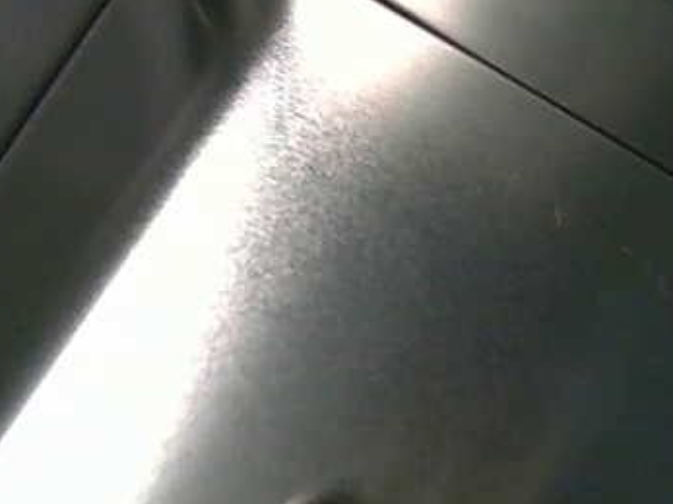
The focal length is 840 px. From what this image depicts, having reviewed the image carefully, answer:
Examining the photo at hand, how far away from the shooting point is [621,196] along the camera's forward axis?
0.116 m

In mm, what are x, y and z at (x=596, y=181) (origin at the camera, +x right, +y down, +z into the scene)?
(37, -10, 116)

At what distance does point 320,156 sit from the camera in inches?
4.81

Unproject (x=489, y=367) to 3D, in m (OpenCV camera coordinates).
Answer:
(0.021, 0.016, 0.114)

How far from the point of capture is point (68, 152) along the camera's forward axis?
0.415ft

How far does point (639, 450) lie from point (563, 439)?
11 mm

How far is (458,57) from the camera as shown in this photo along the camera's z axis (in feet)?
0.401

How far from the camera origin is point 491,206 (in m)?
0.118

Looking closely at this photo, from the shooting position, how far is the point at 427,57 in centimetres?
12.3

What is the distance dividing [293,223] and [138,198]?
0.071ft

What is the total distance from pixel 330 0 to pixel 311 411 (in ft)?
0.193

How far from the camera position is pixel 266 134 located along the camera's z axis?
4.87 inches

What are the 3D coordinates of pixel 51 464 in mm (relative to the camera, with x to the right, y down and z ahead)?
(-38, 29, 119)

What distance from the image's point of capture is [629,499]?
10.8cm

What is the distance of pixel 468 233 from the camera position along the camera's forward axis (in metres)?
0.117
